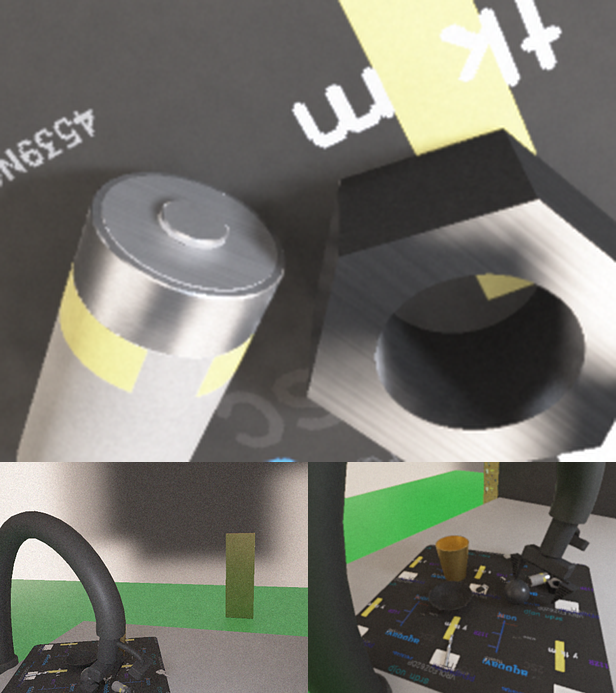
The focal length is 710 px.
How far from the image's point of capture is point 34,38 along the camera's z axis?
0.301ft

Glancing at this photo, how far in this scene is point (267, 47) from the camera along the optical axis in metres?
0.091

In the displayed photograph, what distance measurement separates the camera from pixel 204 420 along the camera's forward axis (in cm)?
9.9

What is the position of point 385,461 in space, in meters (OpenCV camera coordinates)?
(0.014, 0.041, 0.128)

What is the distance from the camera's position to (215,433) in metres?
0.127

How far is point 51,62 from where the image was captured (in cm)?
9.3

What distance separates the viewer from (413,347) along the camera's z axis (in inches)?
4.23

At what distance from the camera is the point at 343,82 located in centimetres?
9.3

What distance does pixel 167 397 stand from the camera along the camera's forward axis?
89 mm

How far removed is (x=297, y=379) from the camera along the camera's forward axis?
4.70 inches
